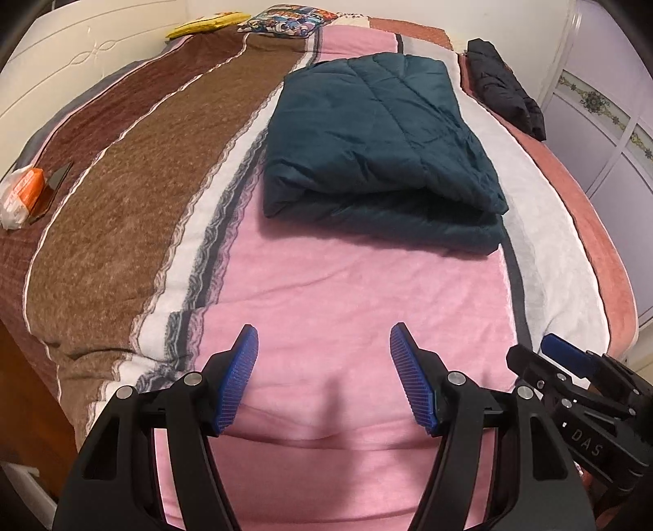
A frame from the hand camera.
The depth of the point at (304, 306) is 215 mm.
The point at (304, 306) and the point at (354, 217) sit about 91 mm from each other.
The straight-line distance between the point at (212, 240) and the point at (401, 79) is 277 mm.
From the point at (269, 166) to the point at (216, 159) it is 150 mm.
